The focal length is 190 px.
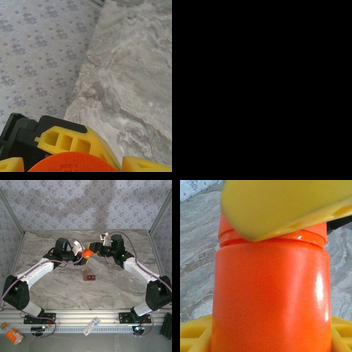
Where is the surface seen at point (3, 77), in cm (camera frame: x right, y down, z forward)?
(-28.8, -3.0, 65.1)

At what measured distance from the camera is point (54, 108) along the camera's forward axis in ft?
2.475

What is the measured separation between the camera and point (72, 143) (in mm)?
137

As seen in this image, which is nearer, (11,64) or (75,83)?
(11,64)

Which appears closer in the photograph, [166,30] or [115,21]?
[166,30]

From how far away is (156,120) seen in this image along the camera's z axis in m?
0.375

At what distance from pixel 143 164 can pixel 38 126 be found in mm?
90

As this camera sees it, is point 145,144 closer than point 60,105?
Yes

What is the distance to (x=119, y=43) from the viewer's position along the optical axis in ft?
1.855

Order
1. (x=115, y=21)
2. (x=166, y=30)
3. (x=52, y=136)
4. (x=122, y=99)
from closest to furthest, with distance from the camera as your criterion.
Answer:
(x=52, y=136) < (x=166, y=30) < (x=122, y=99) < (x=115, y=21)

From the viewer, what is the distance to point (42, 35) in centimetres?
69.9

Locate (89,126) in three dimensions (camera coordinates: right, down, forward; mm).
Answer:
(9, 116, 555)

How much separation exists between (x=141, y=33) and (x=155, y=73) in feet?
0.436

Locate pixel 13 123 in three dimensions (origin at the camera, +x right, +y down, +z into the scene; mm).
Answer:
(-64, 33, 164)

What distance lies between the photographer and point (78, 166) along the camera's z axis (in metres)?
0.072

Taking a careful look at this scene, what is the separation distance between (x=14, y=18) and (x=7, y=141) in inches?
23.58

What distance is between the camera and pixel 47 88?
2.399 feet

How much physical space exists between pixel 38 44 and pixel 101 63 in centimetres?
25.3

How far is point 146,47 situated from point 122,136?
21.4 centimetres

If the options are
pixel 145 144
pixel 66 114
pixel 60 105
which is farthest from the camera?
pixel 60 105

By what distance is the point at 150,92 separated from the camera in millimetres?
409

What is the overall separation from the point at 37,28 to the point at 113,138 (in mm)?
473

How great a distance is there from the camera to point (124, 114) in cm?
45.0
